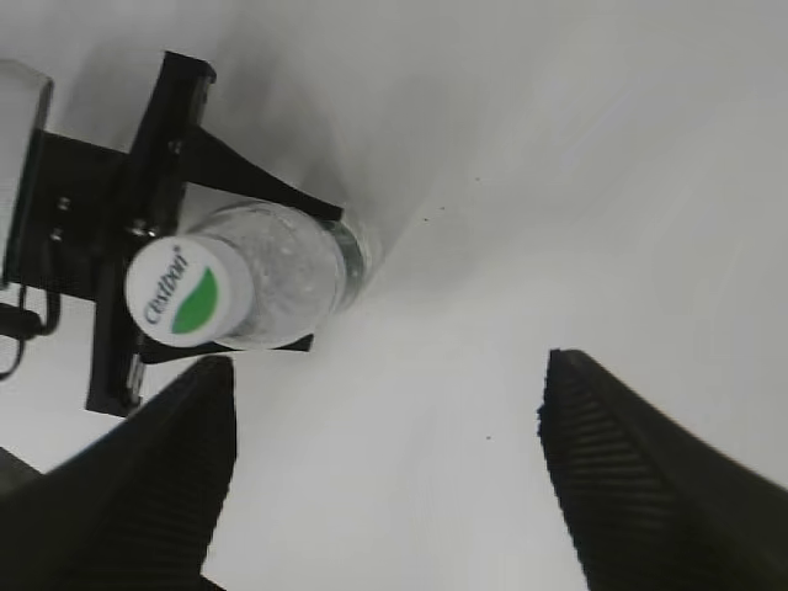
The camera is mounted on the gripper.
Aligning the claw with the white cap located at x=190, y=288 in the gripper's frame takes 2 inches left and 0 inches up.
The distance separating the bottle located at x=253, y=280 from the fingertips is 3 inches.
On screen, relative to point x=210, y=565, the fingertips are higher.
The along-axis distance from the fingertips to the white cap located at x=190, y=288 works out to 2 inches.
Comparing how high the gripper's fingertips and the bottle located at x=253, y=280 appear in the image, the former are lower.
